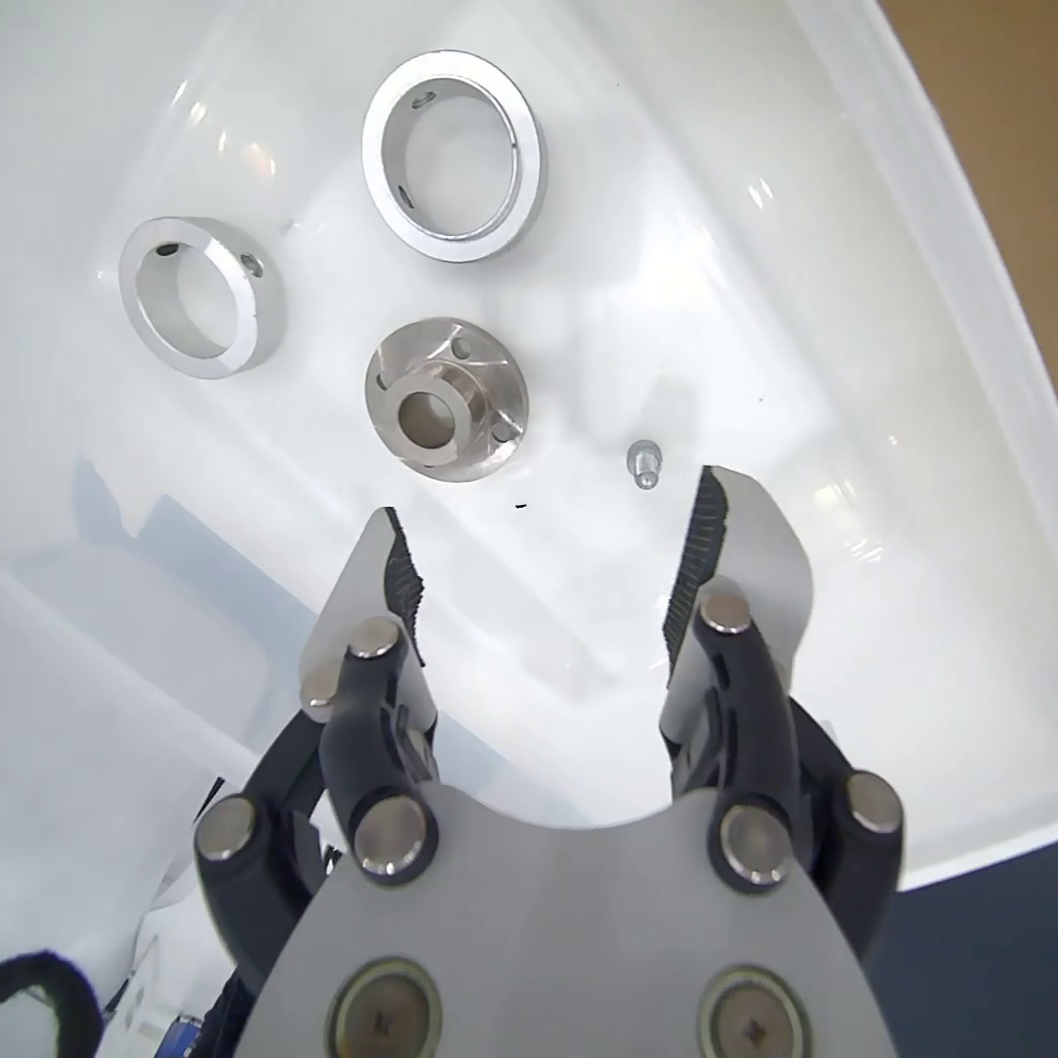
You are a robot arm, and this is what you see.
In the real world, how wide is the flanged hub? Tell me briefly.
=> The true width of the flanged hub is 5.5 cm.
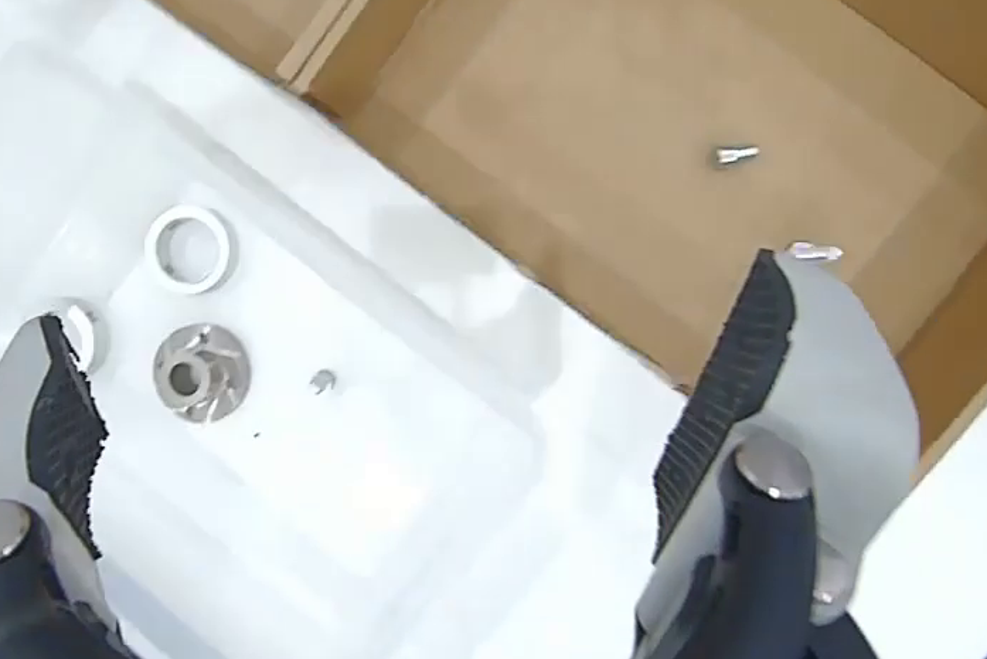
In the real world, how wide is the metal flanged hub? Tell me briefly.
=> The true width of the metal flanged hub is 5.1 cm.
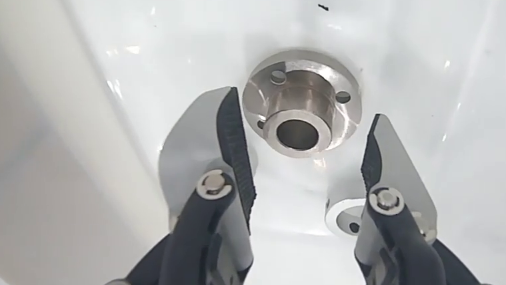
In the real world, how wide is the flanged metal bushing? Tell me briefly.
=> The true width of the flanged metal bushing is 5.3 cm.
